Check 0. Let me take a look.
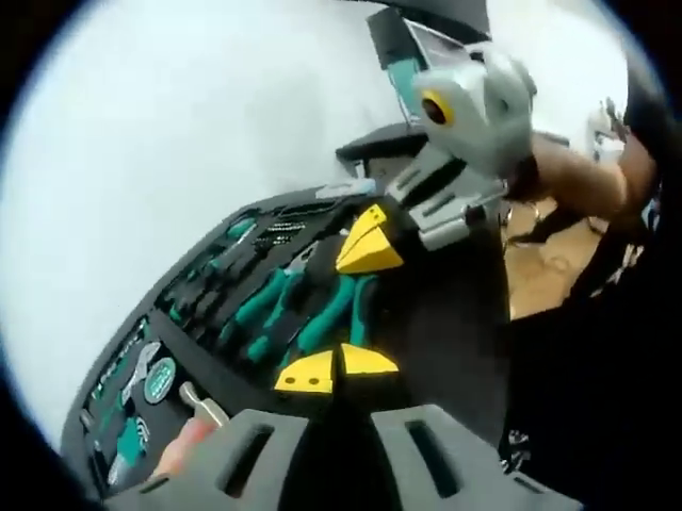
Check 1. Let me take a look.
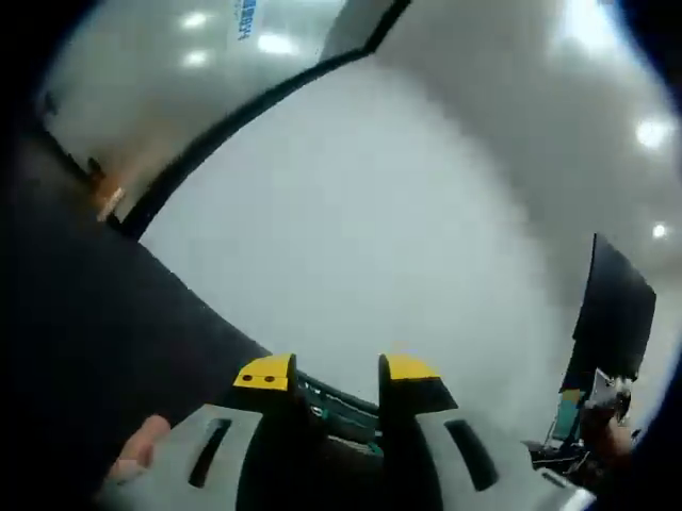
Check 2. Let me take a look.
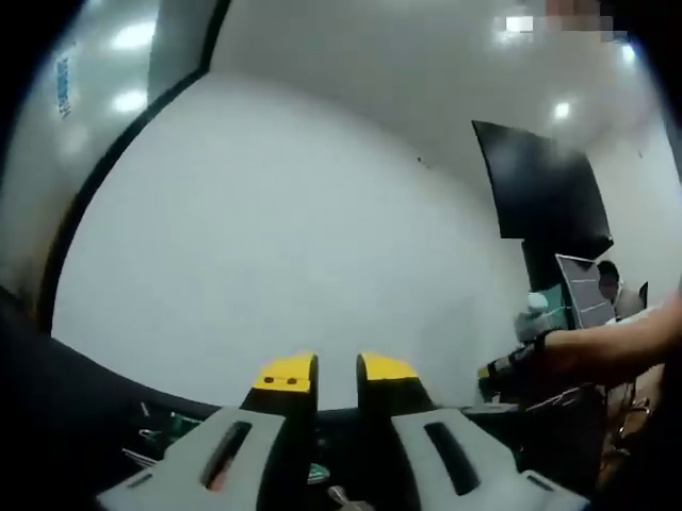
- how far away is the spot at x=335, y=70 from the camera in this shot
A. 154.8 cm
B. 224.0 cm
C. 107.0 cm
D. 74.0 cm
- C
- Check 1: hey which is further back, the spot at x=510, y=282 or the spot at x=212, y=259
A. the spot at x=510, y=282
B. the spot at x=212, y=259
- A
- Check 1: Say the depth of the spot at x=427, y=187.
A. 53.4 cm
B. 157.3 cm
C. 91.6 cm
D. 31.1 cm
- C
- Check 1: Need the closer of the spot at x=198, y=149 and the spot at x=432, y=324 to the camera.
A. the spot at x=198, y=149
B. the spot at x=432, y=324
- A
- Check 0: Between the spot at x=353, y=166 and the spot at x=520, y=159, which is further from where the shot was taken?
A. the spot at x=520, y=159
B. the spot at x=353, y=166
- B
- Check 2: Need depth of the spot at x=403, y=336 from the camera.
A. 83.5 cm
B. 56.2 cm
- A
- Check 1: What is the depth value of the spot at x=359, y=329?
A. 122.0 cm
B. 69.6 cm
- B
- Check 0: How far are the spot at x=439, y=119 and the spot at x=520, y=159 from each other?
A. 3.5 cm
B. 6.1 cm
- B
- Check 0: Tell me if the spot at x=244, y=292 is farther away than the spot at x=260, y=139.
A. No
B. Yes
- A
